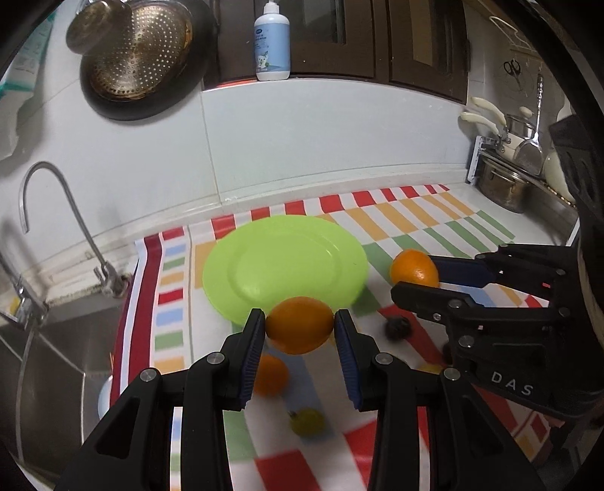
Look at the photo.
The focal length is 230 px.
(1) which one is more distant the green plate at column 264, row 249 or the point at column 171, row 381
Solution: the green plate at column 264, row 249
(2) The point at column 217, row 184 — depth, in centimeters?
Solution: 37.3 centimeters
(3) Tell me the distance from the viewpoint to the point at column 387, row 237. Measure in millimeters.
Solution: 363 millimeters
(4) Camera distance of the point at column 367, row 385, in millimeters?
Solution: 64 millimeters
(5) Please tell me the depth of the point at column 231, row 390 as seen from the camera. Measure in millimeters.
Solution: 62 millimeters
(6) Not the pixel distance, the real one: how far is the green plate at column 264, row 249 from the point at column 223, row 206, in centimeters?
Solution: 12.5 centimeters
